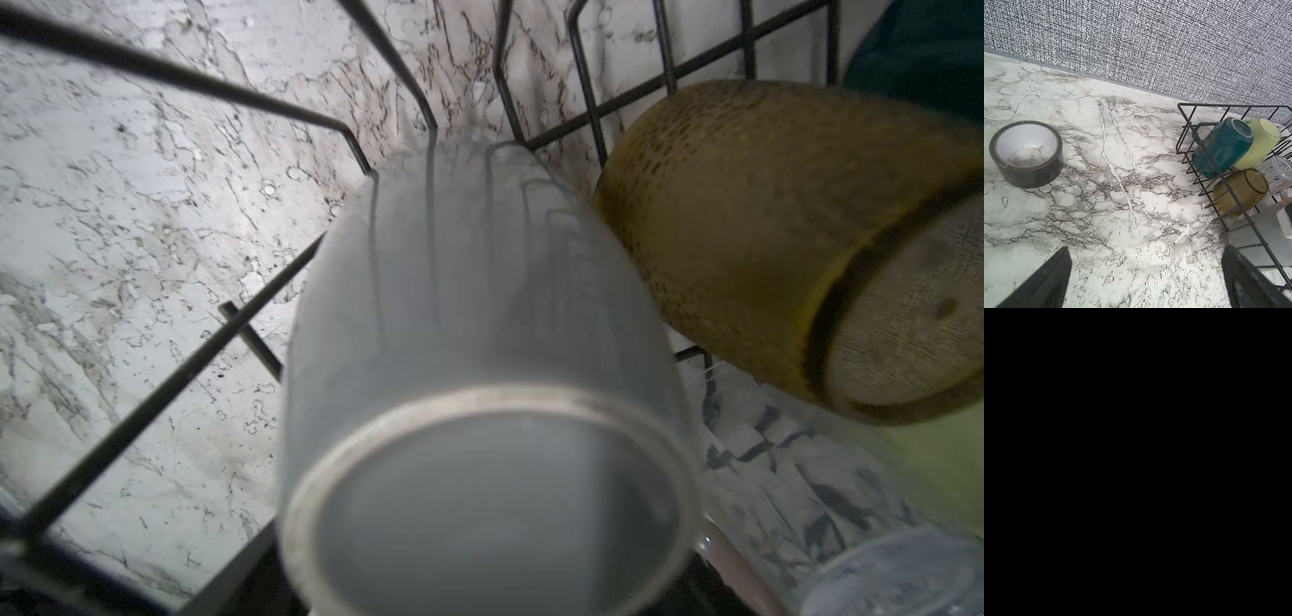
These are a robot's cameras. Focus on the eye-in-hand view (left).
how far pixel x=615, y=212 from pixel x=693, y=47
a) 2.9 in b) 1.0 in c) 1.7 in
a) 2.9 in
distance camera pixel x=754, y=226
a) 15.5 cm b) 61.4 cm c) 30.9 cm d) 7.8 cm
d) 7.8 cm
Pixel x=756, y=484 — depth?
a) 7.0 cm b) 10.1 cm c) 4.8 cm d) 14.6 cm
d) 14.6 cm
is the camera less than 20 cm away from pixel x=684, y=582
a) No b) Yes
b) Yes
